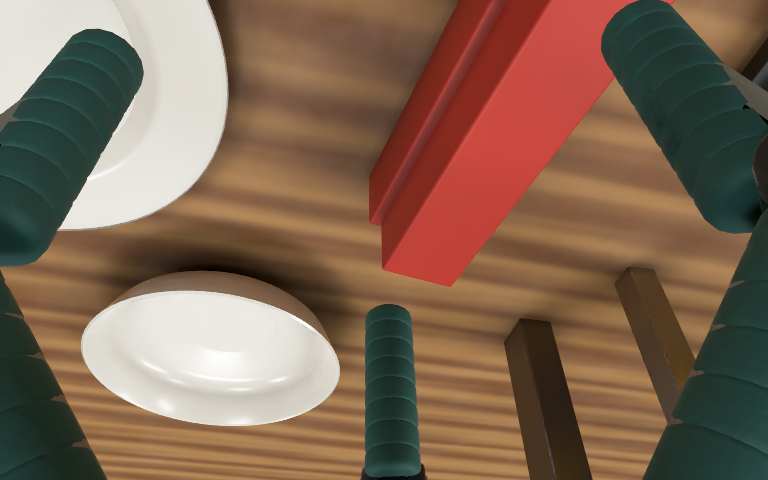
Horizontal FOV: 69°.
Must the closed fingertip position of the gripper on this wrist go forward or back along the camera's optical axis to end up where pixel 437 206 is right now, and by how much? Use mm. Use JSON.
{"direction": "forward", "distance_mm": 152}

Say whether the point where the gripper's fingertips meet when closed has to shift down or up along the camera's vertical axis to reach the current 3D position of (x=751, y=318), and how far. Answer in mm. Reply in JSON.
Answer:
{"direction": "down", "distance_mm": 26}

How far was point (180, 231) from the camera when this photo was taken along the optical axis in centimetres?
41.1

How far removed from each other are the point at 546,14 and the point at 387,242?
5.87 inches

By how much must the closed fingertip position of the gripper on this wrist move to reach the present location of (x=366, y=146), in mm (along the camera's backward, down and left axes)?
(-229, -42, 10)

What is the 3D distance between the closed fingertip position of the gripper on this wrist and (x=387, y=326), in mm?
52

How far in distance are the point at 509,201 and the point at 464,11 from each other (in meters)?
0.096

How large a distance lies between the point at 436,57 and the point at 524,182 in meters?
0.086

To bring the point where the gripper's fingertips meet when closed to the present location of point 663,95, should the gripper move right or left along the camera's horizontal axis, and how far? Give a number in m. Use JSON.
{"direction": "right", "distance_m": 0.044}

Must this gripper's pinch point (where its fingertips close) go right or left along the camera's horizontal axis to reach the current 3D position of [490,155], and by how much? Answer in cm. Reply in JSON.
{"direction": "right", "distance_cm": 5.0}

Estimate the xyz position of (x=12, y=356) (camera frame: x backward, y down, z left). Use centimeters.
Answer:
(-6.2, 1.3, 4.1)

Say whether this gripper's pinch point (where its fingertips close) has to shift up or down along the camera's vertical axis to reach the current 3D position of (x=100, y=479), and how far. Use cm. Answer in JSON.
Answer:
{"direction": "down", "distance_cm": 4.3}

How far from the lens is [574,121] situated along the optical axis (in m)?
0.246

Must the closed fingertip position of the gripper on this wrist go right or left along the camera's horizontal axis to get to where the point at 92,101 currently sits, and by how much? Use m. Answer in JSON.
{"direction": "left", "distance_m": 0.046}

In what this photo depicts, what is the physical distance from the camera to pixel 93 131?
9.0cm

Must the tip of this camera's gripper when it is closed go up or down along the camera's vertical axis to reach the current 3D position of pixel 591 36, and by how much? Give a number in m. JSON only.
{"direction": "up", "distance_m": 0.061}

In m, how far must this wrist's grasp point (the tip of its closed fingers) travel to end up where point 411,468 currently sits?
0.073

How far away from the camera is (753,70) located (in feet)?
1.014

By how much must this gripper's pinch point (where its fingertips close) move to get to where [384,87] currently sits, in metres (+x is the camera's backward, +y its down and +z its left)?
(-0.199, -0.071, -0.002)

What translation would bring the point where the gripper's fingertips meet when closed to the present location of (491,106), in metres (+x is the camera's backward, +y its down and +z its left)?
(-0.111, -0.039, -0.047)
